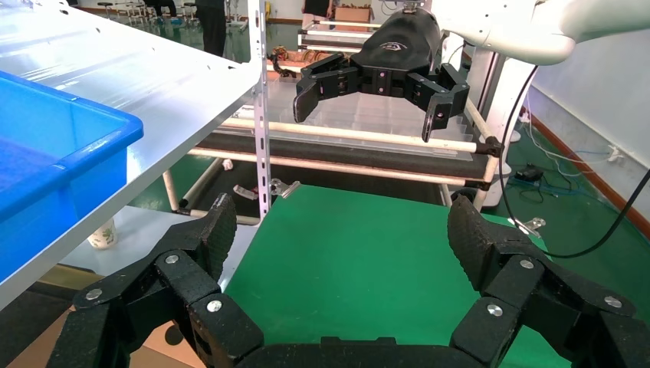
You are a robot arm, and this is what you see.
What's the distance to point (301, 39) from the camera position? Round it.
Somewhere near 3.2 m.
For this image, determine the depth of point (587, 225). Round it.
Close to 2.4 m.
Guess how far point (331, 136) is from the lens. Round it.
1.1 m from the camera.
